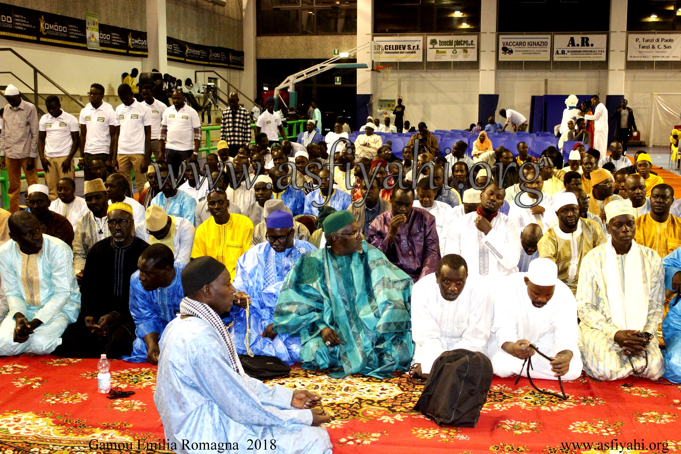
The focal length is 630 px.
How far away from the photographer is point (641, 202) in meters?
5.50

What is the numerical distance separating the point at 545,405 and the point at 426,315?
883 mm

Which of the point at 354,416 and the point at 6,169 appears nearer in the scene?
the point at 354,416

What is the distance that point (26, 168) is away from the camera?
346 inches

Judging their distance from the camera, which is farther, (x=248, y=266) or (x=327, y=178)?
(x=327, y=178)

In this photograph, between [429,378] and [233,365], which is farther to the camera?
[429,378]

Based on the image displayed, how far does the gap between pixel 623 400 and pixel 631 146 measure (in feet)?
69.0

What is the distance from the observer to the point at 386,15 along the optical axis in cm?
2295

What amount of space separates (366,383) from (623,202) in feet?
7.22

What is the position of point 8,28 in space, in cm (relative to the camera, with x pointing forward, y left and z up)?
(1257, 666, 397)

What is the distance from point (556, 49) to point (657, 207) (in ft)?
61.8

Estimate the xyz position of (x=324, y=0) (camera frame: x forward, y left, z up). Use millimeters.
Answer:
(23562, 593, 8503)

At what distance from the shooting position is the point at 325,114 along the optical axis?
24297 millimetres

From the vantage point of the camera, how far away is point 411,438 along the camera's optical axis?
321 centimetres

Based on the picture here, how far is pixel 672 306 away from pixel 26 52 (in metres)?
13.4

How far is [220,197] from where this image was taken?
538 centimetres

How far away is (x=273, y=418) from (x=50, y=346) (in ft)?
8.42

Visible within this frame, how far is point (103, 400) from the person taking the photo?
3.72m

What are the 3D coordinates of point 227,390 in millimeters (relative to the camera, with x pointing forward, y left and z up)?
(2598, 467, -677)

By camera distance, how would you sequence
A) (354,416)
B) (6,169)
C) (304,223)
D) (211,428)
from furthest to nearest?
(6,169)
(304,223)
(354,416)
(211,428)

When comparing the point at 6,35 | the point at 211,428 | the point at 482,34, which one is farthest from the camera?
the point at 482,34

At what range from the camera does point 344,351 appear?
4223mm

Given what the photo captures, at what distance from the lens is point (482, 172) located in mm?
6727
